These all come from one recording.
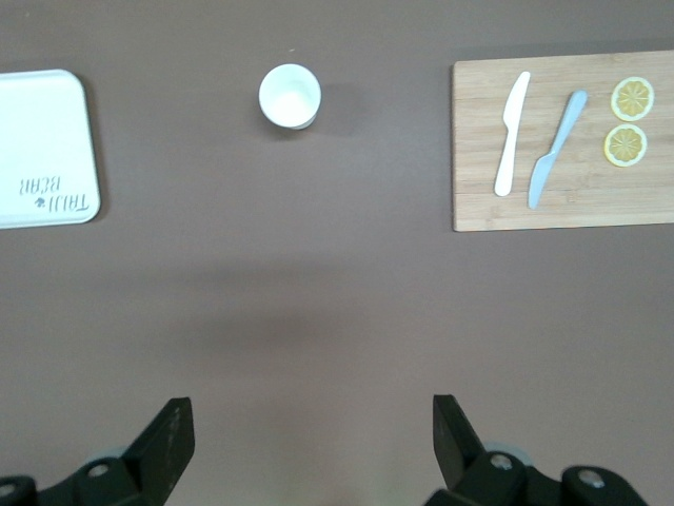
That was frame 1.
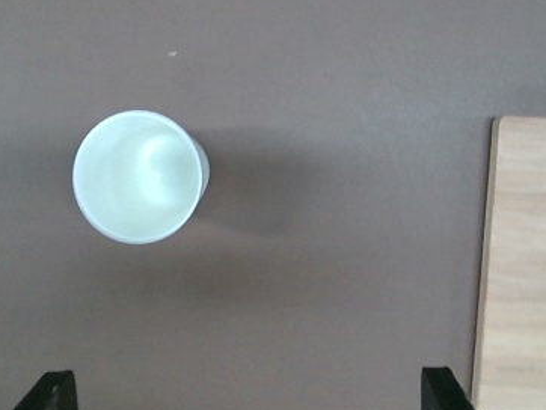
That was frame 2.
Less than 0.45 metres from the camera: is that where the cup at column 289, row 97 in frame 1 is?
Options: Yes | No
No

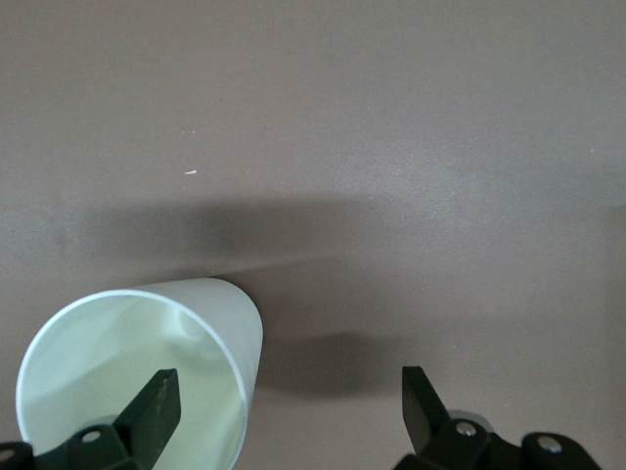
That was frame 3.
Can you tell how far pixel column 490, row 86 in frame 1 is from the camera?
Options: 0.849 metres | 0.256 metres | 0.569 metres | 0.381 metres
0.569 metres

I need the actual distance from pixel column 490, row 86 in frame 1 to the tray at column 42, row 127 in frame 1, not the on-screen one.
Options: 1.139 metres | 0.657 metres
0.657 metres

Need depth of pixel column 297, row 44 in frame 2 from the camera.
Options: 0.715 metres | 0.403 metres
0.403 metres

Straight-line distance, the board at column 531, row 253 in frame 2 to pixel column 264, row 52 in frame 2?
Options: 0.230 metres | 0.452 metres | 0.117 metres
0.230 metres

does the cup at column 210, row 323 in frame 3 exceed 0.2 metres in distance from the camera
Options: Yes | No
No

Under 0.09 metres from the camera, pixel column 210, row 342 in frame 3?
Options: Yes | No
No

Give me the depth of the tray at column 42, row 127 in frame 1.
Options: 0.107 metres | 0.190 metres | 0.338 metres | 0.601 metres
0.601 metres

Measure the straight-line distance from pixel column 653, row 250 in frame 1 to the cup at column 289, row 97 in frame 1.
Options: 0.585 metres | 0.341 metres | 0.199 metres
0.585 metres

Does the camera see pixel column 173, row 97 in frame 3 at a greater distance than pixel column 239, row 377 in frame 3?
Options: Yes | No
Yes

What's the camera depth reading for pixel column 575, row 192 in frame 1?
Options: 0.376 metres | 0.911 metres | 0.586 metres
0.586 metres

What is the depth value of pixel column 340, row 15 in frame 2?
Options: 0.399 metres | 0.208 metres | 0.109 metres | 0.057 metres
0.399 metres

